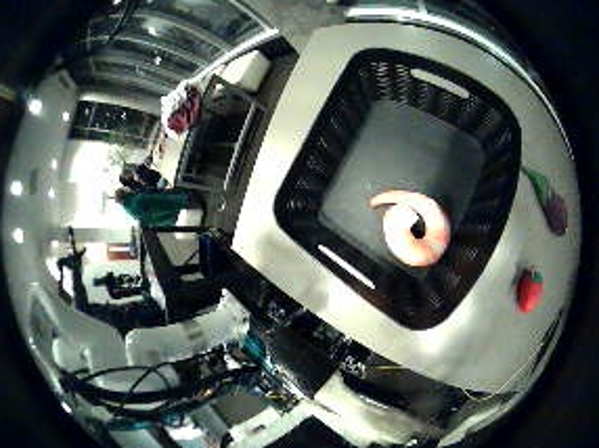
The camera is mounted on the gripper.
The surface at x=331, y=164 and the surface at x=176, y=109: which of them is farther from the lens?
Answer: The surface at x=176, y=109.
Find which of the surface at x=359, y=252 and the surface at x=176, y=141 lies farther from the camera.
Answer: The surface at x=176, y=141.
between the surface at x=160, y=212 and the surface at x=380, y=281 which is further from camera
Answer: The surface at x=160, y=212.
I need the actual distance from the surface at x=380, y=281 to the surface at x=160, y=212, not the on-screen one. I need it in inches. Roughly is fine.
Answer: 77 inches.
